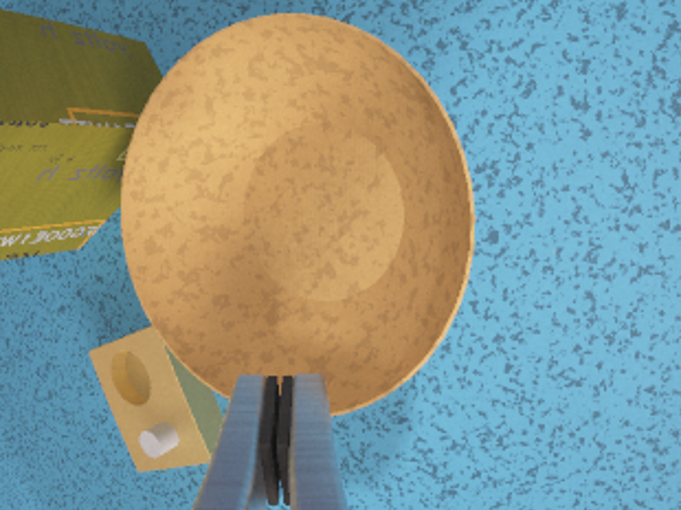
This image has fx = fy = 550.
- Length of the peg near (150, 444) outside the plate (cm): 1.3
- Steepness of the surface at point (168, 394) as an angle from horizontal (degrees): 1
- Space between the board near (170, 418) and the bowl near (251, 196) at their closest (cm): 3.6
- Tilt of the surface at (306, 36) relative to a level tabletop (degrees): 59
